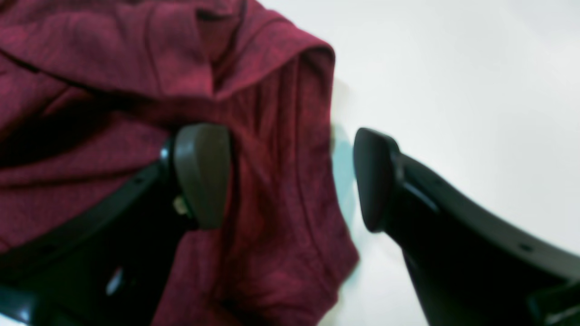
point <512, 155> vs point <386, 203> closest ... point <386, 203>
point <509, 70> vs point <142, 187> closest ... point <142, 187>
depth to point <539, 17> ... 12.6 centimetres
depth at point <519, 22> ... 12.6 centimetres
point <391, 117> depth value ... 12.5 centimetres
